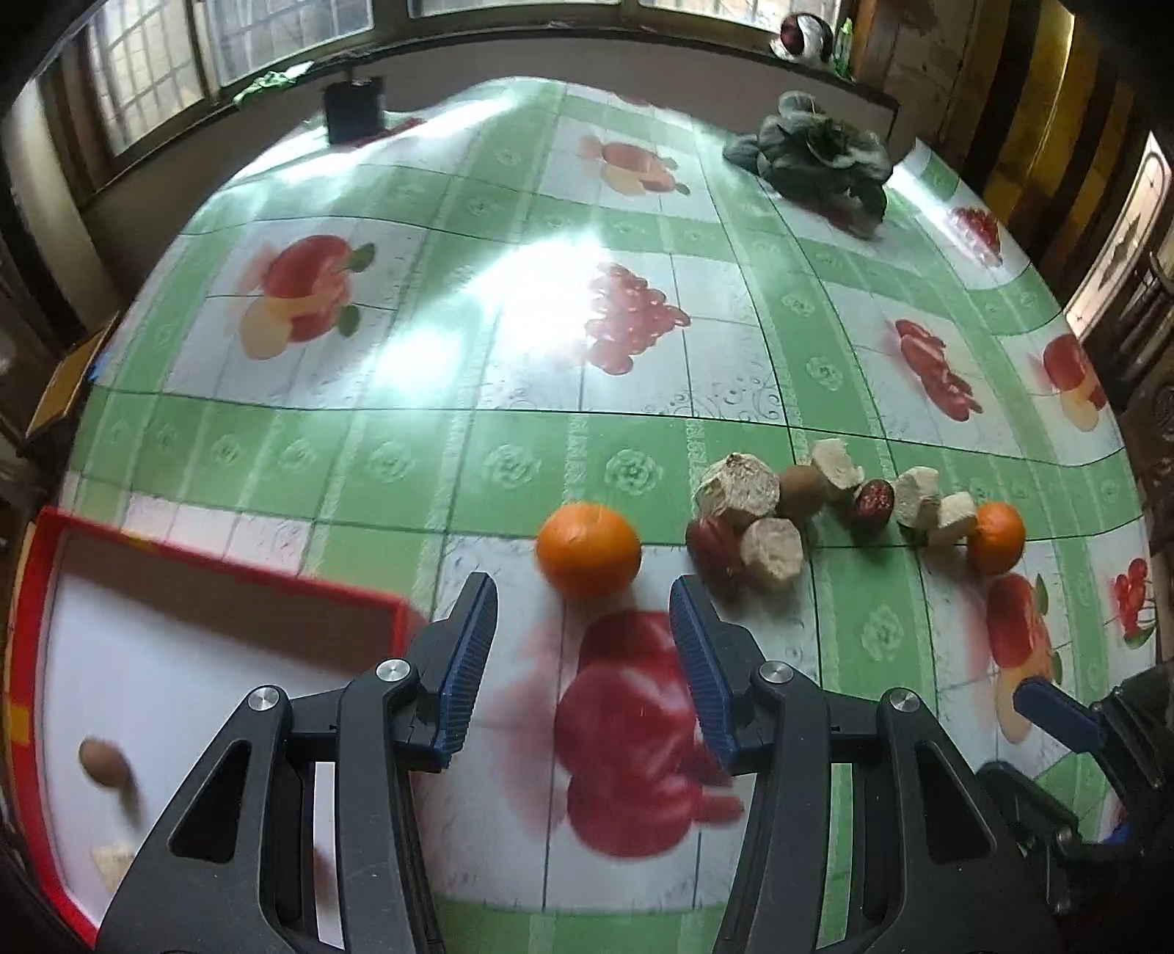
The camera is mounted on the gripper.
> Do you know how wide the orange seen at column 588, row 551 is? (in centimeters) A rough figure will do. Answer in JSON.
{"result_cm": 3}
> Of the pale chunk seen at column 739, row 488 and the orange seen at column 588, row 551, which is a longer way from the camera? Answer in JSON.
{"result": "pale chunk"}
